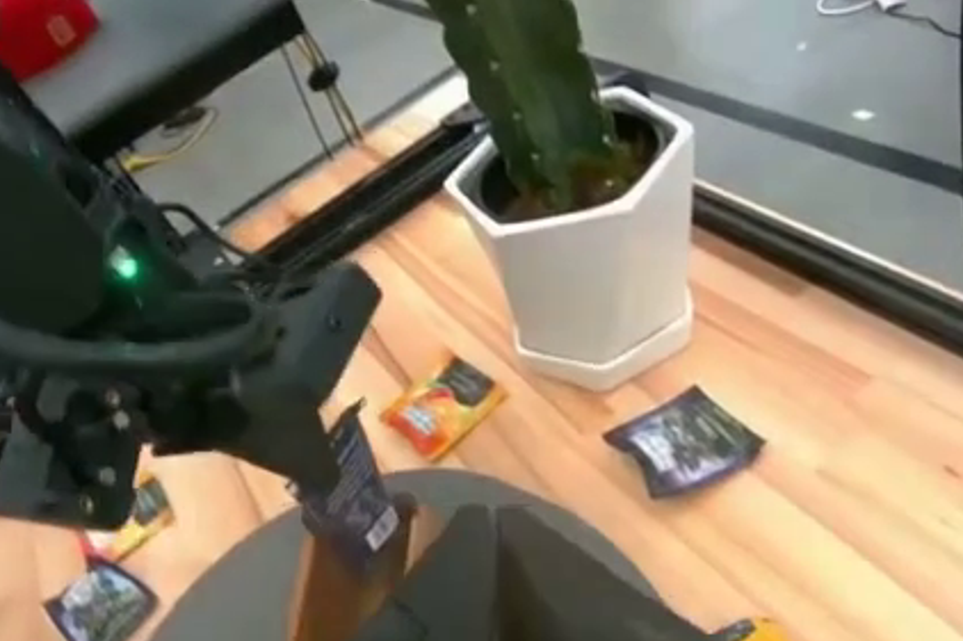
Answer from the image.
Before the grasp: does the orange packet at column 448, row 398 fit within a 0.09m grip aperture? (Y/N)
Y

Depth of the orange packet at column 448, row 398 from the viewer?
0.53m

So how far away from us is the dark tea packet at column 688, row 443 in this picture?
0.43m

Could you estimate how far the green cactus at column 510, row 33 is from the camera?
0.36m

